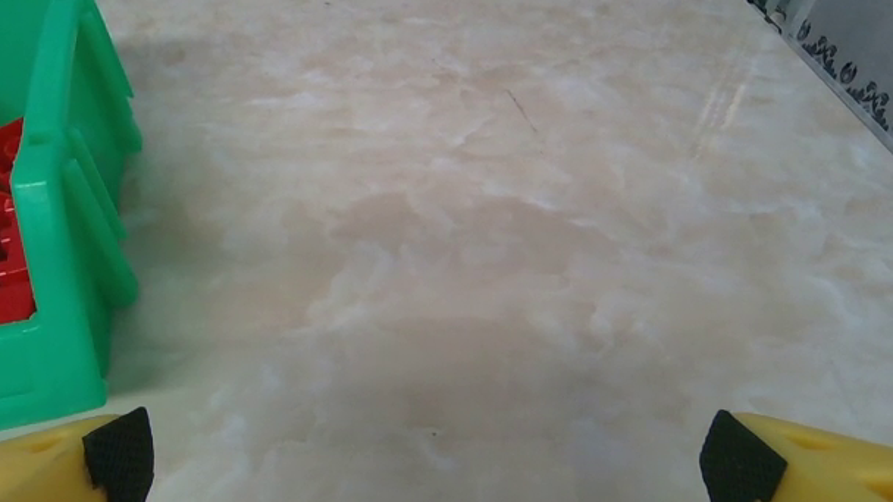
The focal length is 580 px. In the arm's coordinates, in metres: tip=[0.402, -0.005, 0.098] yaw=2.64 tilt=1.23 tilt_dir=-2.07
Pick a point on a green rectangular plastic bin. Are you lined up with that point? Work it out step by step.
Green rectangular plastic bin: at (9, 380)
Where the gripper would land if lowered vertically: below the picture
Offset right in the picture ≈ -0.117 m
Offset up in the picture ≈ 0.043 m
Picture right, in the arm's axes = (cos(yaw), sin(yaw)) = (cos(2.64), sin(2.64)) = (-0.877, 0.481)
Picture up, in the arm's axes = (-sin(yaw), cos(yaw)) = (-0.481, -0.877)
Move = offset right × picture right + offset up × picture up = -0.117 × (-0.877, 0.481) + 0.043 × (-0.481, -0.877) = (0.082, -0.094) m
Goal = tip + move = (0.402, -0.005) + (0.082, -0.094) = (0.484, -0.099) m
Length of the move = √(0.082² + (-0.094)²) = 0.125 m
Lined up (within 0.02 m)? 0.125 ≥ 0.02, so no
